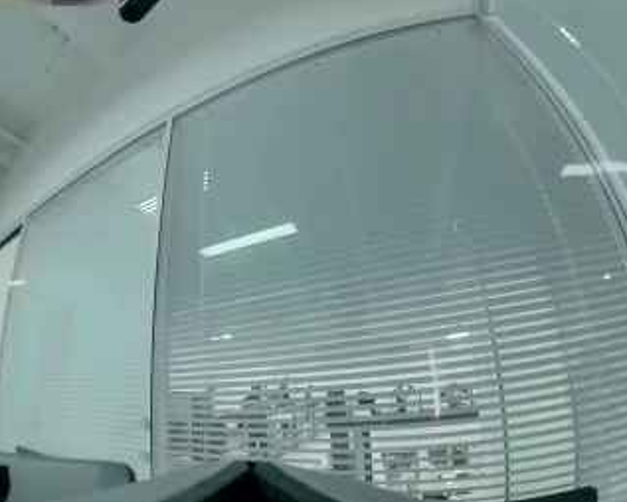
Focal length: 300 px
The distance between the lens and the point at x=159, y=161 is 1011 millimetres.
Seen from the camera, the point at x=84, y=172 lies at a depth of 1155 millimetres.
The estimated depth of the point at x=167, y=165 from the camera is 973 millimetres.
